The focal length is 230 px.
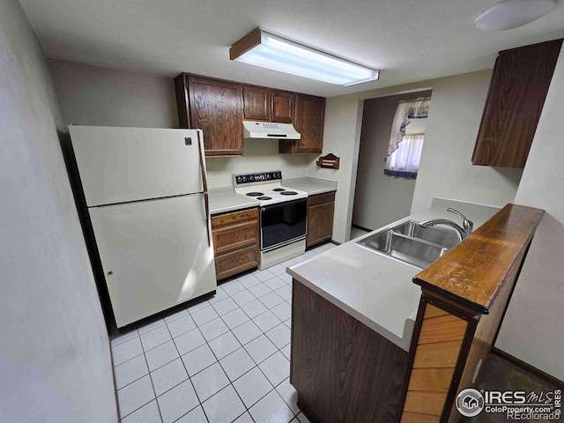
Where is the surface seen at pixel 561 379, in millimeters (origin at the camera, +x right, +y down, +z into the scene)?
(1820, 1092, 1487)

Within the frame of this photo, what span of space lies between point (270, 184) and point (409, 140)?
6.76 ft

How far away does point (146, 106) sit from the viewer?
2258 mm

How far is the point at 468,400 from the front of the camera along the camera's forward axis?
1005 mm

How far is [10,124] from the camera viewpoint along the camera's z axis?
655 mm

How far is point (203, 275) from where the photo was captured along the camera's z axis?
7.16ft

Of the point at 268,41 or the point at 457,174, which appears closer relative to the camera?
the point at 268,41

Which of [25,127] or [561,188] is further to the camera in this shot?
[561,188]

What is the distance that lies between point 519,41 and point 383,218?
2721 mm

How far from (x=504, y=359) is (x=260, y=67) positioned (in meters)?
2.94

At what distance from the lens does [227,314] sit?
212 centimetres

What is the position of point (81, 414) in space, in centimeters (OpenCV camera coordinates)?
(-64, 64, 72)

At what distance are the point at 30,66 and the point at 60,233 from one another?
83 cm

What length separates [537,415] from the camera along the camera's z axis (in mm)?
1383

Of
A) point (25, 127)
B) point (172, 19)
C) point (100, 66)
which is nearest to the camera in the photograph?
point (25, 127)

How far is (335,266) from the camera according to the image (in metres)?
1.23

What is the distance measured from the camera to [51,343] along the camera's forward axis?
61 centimetres

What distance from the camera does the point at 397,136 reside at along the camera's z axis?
10.9 feet

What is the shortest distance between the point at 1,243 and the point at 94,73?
2.23 m

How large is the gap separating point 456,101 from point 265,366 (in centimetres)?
281

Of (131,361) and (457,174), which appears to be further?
(457,174)

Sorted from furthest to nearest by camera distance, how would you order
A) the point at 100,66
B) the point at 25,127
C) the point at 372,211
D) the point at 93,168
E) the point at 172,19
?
the point at 372,211 → the point at 100,66 → the point at 93,168 → the point at 172,19 → the point at 25,127

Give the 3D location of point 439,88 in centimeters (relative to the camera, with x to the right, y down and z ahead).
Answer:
(153, -120, 223)
